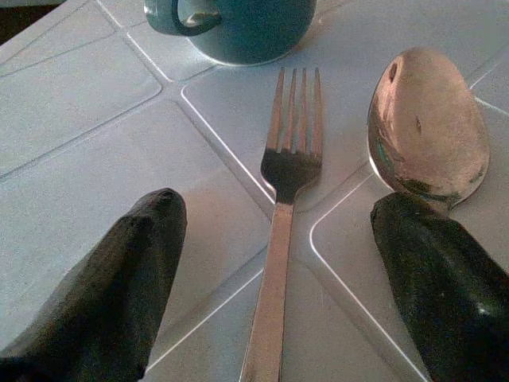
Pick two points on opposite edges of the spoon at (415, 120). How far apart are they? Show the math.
Real span ≈ 4.4 cm
Edges: (371, 99), (489, 157)
Span in the image = √((489 - 371)² + (157 - 99)²) = 131 px
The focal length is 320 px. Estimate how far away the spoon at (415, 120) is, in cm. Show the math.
Depth = focal length · real span / span in the image = 320 · 4.4 / 131 = 10.7 cm
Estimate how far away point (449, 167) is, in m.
0.109
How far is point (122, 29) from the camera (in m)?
0.219
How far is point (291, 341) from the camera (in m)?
0.087
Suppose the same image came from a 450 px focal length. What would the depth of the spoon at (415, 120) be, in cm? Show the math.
Depth = focal length · real span / span in the image = 450 · 4.4 / 131 = 15.1 cm
